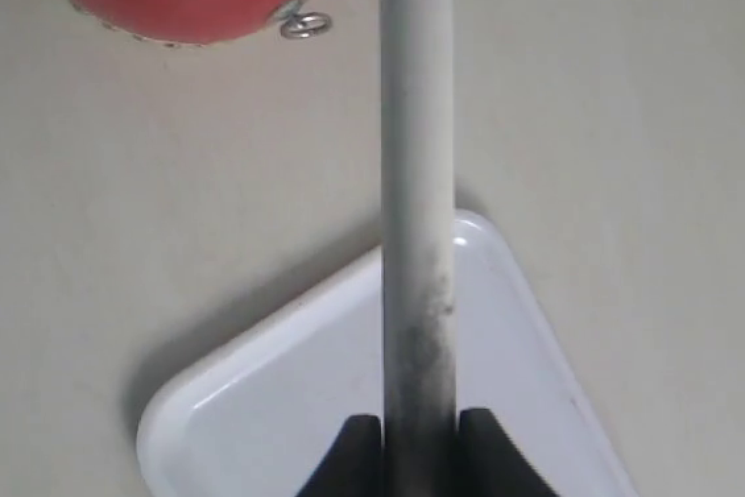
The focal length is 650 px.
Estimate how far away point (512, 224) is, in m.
0.346
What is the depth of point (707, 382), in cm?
40.4
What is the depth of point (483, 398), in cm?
33.6
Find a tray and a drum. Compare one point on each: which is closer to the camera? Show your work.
Tray: at (257, 419), depth ~ 28.7 cm
Drum: at (185, 11), depth ~ 22.3 cm
Comparison: 22.3 < 28.7
Closer: drum
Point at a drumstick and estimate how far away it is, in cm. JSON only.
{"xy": [419, 187], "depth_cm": 10.2}
